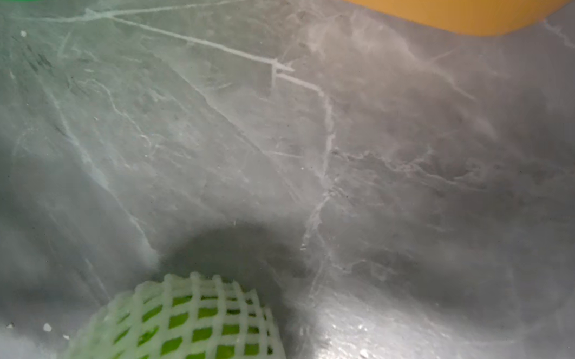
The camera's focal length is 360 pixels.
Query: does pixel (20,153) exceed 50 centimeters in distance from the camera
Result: no
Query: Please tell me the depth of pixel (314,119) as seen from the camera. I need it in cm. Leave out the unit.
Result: 15.3
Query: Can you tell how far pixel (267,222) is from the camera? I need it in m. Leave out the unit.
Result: 0.157
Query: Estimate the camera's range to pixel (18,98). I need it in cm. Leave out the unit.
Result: 19.1
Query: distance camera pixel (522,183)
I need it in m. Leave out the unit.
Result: 0.131
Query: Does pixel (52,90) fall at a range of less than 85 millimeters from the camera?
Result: no
